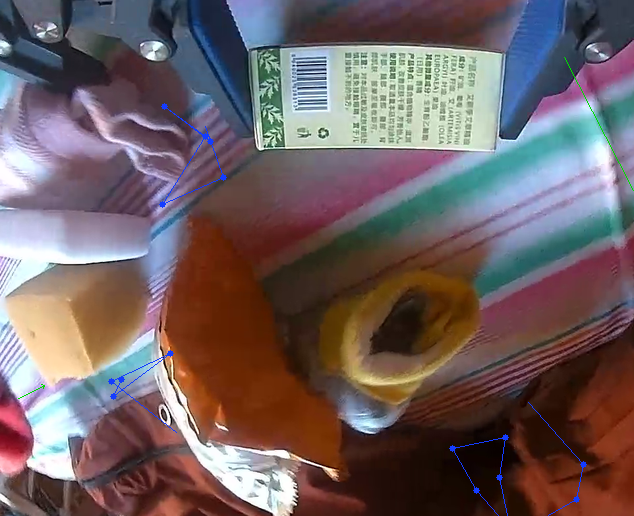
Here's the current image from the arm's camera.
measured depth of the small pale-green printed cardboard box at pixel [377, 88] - 10.1 cm
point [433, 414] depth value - 21.4 cm
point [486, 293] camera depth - 16.7 cm
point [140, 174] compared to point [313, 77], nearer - point [313, 77]
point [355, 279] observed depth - 17.6 cm
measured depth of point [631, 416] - 12.3 cm
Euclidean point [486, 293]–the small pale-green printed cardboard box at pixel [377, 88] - 10.8 cm
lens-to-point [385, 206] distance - 15.6 cm
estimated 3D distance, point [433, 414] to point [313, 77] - 19.1 cm
